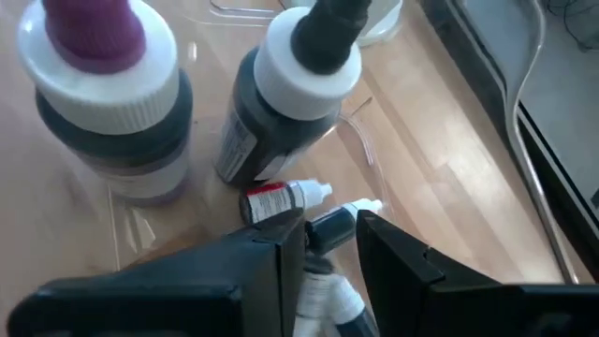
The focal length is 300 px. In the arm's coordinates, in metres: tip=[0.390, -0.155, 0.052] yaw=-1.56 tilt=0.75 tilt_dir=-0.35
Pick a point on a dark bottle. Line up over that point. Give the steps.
Dark bottle: pixel (339, 225)
Spot straight below the gripper: (288, 239)
Gap right in the image ~ 0.022 m
Gap up in the image ~ 0.007 m
Image right, in the arm's axes = (cos(yaw), sin(yaw)) = (cos(-1.56), sin(-1.56)) = (0.011, -1.000)
Image up, in the arm's axes = (-sin(yaw), cos(yaw)) = (1.000, 0.011)
Move = gap right * image right + gap up * image up = 0.022 * (0.011, -1.000) + 0.007 * (1.000, 0.011) = (0.007, -0.022) m
Goal = tip + move = (0.390, -0.155) + (0.007, -0.022) = (0.397, -0.177) m
Length of the move = sqrt(0.007**2 + (-0.022)**2) = 0.023 m
Lined up before the move (within 0.02 m)? 0.023 >= 0.02, so no
